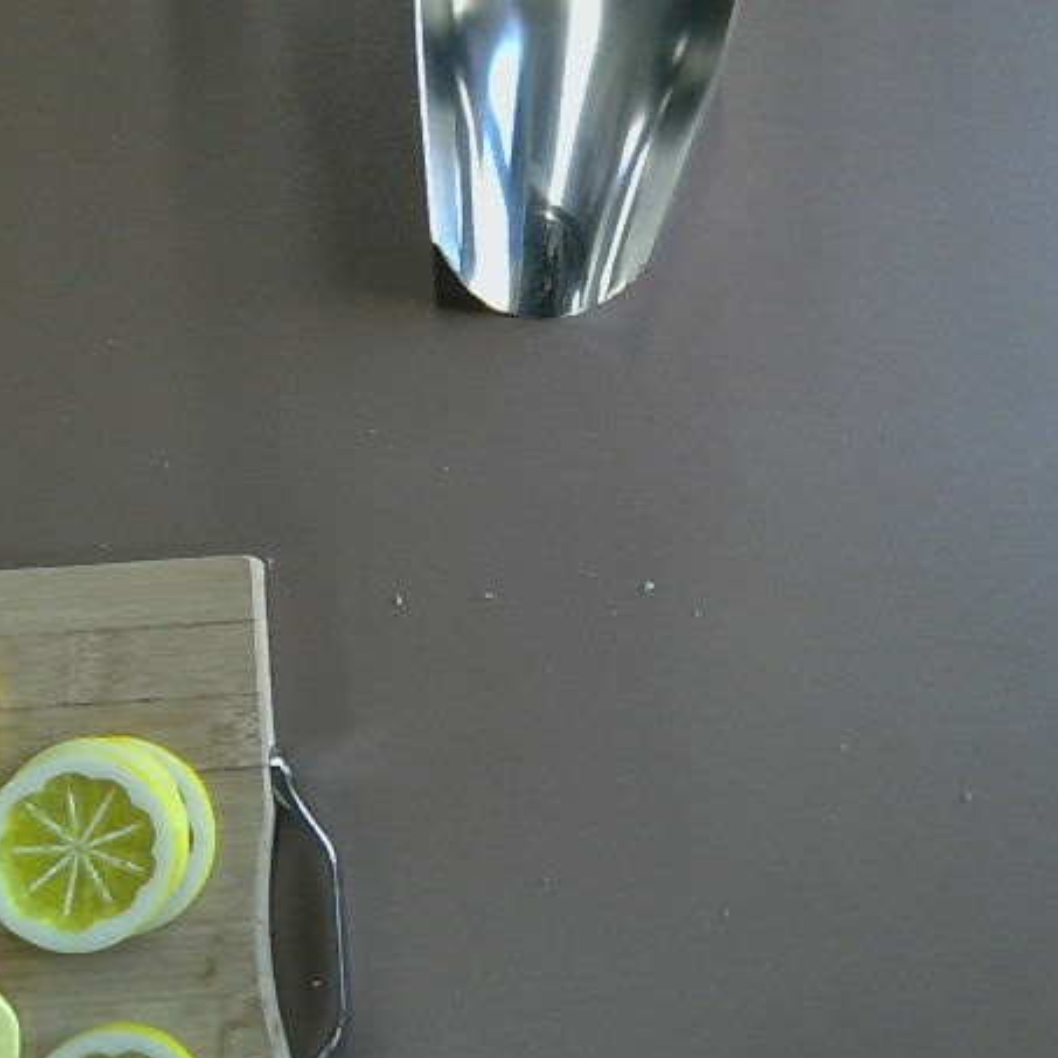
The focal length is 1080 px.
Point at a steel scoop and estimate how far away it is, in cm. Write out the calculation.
Pixel: (571, 141)
Edge pixels: (423, 158), (687, 158)
Size in pixels = 687 - 423 = 264 px
True size: about 8.3 cm
Distance = focal length * true size / size in pixels = 1080 * 8.3 / 264 = 34.0 cm
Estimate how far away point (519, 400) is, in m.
0.355
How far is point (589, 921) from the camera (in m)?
0.344
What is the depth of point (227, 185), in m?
0.359
